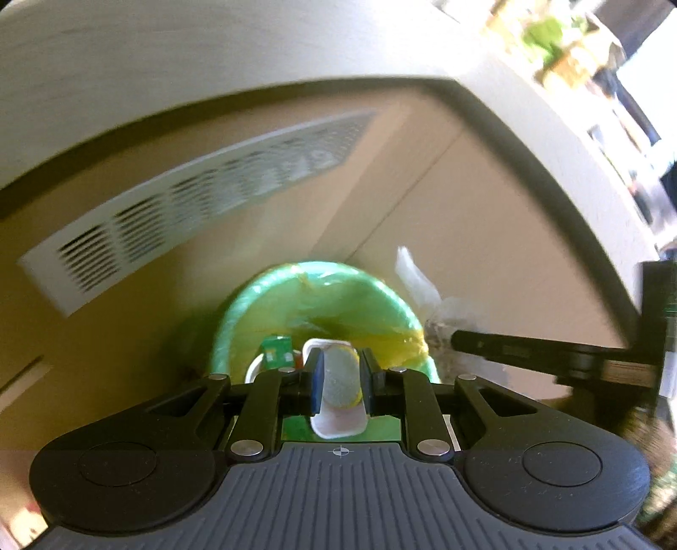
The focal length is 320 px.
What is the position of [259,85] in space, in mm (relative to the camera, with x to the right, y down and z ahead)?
(-32, -77, 105)

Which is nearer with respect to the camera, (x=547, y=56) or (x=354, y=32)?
(x=354, y=32)

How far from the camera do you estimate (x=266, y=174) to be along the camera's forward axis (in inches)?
8.58

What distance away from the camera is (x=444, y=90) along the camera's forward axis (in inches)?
10.84

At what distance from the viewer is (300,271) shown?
0.421 metres

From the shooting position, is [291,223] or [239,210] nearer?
[239,210]

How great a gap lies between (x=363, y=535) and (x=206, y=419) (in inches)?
2.02

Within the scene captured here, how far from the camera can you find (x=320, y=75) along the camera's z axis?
12.5 cm

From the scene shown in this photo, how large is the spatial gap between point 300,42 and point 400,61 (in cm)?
9.2

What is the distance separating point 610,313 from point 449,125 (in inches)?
11.40

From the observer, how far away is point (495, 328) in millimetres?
391

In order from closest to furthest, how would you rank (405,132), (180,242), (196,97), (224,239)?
(196,97) → (180,242) → (224,239) → (405,132)

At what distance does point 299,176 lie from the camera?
26.3cm

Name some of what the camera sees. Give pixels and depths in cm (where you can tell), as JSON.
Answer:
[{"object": "green carton", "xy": [277, 351]}, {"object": "plastic bag", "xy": [418, 279], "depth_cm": 44.0}, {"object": "white tray", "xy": [338, 425]}, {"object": "grey vent grille", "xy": [190, 211], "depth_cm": 17.9}, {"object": "green bin", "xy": [321, 270], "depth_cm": 43.8}]

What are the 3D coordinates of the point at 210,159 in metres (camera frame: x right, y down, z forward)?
(-0.070, -0.065, 0.154)

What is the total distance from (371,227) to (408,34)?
319mm

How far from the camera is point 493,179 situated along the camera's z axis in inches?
11.85

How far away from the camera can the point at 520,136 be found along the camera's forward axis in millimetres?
248
